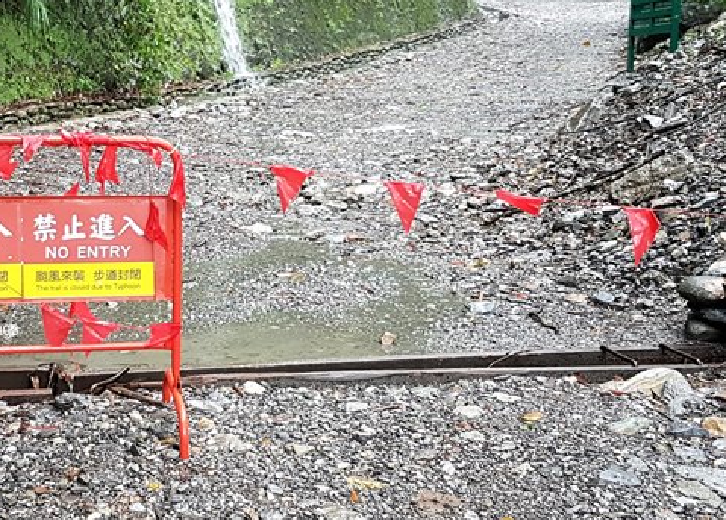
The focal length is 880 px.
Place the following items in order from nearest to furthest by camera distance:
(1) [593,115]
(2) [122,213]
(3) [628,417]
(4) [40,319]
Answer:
(2) [122,213], (3) [628,417], (4) [40,319], (1) [593,115]

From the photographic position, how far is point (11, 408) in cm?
300

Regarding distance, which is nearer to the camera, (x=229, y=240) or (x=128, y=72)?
(x=229, y=240)

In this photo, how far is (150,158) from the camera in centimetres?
727

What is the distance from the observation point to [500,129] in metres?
8.31

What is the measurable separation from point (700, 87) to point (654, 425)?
3886 millimetres

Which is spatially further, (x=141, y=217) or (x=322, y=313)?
(x=322, y=313)

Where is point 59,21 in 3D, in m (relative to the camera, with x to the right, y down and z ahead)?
(-2.85, -2.24, 7.82)

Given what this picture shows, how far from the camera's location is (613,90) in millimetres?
7519

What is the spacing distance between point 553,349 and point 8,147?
93.6 inches

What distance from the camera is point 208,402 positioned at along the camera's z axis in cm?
322

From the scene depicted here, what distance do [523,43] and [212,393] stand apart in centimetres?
1243

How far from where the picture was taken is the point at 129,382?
3209 mm

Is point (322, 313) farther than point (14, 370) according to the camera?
Yes

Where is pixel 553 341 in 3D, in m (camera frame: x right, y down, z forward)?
(0.81, 0.34, 4.11)

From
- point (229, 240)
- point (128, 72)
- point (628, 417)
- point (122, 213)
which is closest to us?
point (122, 213)

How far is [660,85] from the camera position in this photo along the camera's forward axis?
7.02m

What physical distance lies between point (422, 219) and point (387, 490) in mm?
3247

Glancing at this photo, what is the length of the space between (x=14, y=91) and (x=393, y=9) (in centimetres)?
824

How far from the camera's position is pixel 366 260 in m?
5.24

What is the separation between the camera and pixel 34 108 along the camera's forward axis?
7.39 m

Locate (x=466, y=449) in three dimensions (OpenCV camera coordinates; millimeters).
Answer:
(321, 614, 3107)

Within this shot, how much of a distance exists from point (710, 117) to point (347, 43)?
24.7 ft
